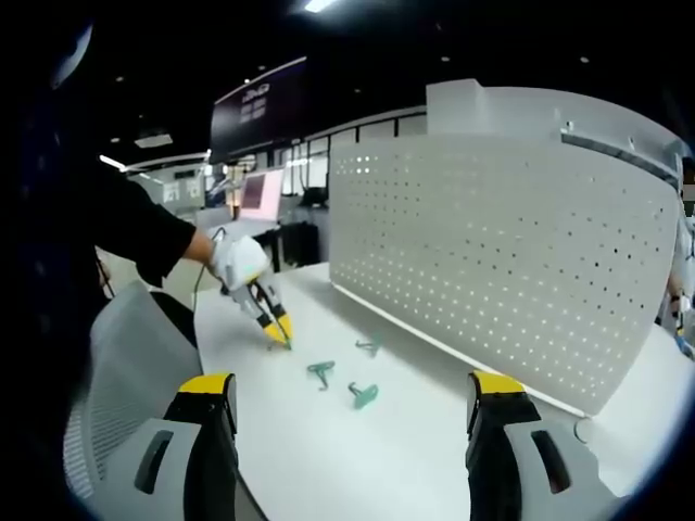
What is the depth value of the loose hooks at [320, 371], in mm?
About 333 mm.
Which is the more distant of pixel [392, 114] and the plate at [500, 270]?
Pixel [392, 114] is further away.
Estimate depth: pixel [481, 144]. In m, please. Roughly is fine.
Looks like 0.26 m.
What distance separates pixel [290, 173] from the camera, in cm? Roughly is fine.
576 cm from the camera.
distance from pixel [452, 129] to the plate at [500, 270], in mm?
Estimated: 2739 mm.
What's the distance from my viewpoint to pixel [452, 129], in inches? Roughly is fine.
It's 87 in away.
